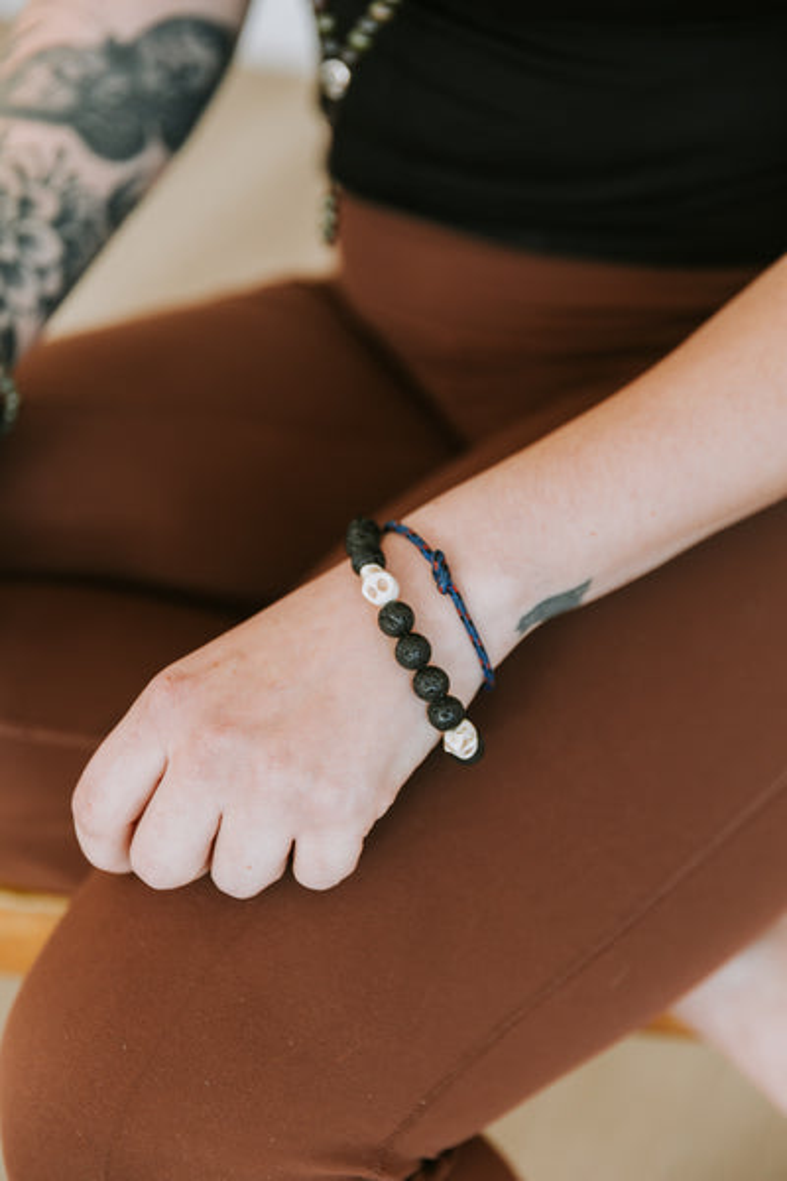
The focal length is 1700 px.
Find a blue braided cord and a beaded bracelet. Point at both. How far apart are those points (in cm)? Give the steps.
Blue braided cord: at (447, 589), depth: about 43.2 cm
Beaded bracelet: at (410, 642), depth: about 42.1 cm
Difference in the image plane: about 1.6 cm
Depth difference = 43.2 - 42.1 = 1.1 cm
Distance = sqrt(difference in the image plane^2 + depth difference^2) = sqrt(1.6^2 + 1.1^2) = 1.9 cm
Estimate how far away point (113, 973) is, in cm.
42.8
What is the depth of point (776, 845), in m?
0.436
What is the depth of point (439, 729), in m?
0.421
